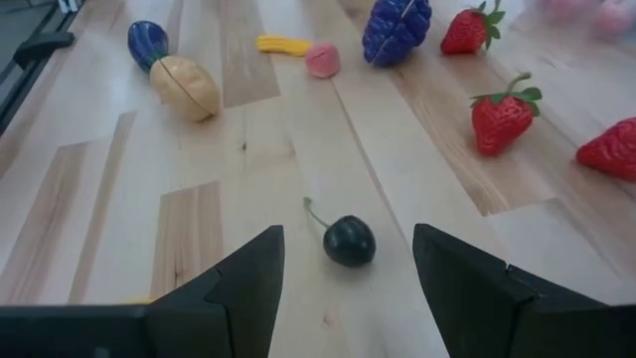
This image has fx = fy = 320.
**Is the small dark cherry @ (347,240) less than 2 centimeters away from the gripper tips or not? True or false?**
false

